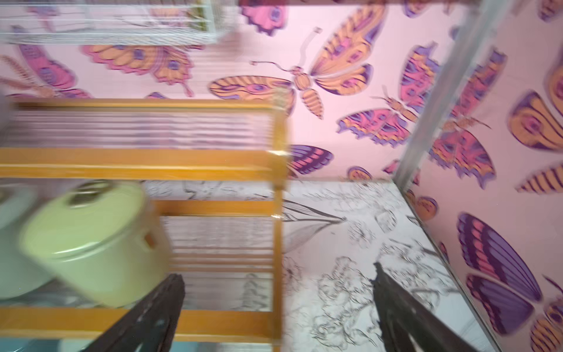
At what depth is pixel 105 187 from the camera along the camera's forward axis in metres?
0.167

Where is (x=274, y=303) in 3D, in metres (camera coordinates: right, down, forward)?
(-0.002, 0.111, 0.180)

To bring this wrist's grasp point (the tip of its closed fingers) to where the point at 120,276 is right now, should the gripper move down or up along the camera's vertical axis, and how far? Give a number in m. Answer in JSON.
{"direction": "down", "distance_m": 0.029}

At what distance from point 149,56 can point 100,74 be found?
0.423 ft

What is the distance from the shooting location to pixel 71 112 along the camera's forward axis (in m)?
0.184

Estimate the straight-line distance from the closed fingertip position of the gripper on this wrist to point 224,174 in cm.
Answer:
6.3

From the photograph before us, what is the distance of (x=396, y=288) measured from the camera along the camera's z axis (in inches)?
3.15

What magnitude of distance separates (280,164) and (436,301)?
0.395m

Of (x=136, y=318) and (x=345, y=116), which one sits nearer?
(x=136, y=318)

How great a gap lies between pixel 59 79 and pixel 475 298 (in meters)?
0.957

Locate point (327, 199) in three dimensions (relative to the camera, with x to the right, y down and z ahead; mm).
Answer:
(127, 63, 497)

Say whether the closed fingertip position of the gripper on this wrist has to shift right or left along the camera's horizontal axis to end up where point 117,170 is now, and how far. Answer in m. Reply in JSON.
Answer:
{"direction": "left", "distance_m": 0.097}

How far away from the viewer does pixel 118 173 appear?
0.394ft

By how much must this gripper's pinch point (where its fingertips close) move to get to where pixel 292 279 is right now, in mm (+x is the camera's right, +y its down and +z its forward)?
(28, 128, 259)

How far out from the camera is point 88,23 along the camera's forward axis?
39.0cm

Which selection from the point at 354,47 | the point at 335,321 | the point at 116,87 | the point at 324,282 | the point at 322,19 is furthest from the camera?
the point at 116,87

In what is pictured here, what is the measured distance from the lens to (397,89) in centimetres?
45.1

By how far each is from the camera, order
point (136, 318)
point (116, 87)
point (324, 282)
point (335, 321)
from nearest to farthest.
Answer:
point (136, 318)
point (335, 321)
point (324, 282)
point (116, 87)

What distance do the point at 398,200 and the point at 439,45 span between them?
1.044ft

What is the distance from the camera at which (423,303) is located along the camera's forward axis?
1.068 feet

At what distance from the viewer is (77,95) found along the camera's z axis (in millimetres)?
471

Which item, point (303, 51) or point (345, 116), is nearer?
point (303, 51)

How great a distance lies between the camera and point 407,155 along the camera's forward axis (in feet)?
1.725

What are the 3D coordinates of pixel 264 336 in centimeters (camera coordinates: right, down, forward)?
(-1.0, 13.0, 16.9)

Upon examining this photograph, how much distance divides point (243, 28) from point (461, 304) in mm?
596

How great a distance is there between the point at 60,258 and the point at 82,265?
0.013m

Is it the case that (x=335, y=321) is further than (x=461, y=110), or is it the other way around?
(x=461, y=110)
